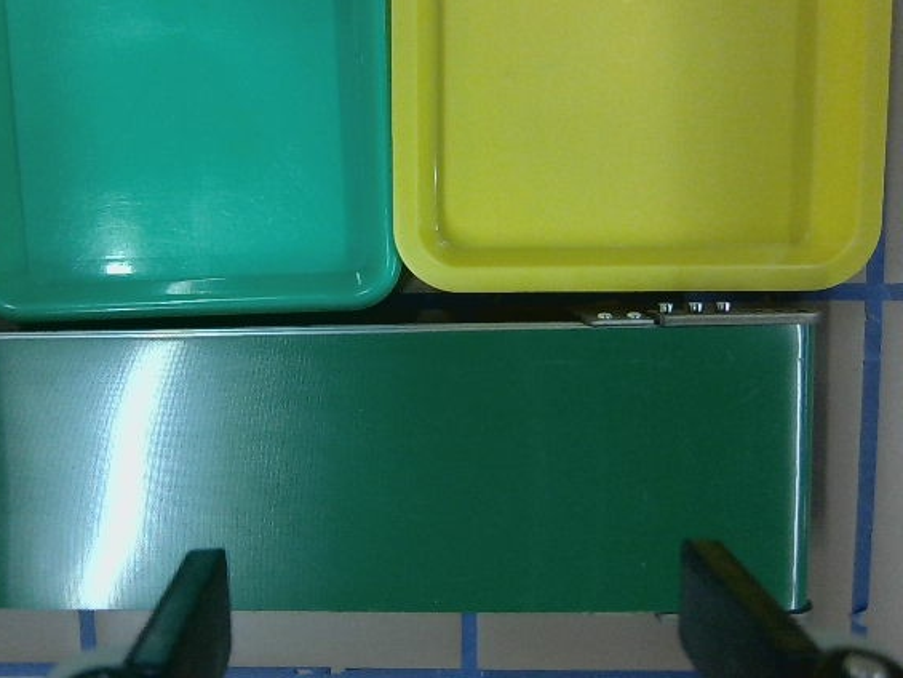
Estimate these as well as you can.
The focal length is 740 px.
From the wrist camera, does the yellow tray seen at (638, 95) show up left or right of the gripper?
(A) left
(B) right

(B) right

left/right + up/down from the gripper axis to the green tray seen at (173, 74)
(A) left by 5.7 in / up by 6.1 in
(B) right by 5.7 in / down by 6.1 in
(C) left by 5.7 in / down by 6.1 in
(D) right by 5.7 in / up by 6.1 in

(A) left by 5.7 in / up by 6.1 in

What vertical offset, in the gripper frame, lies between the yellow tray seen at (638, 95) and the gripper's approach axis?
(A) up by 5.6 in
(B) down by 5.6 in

(A) up by 5.6 in

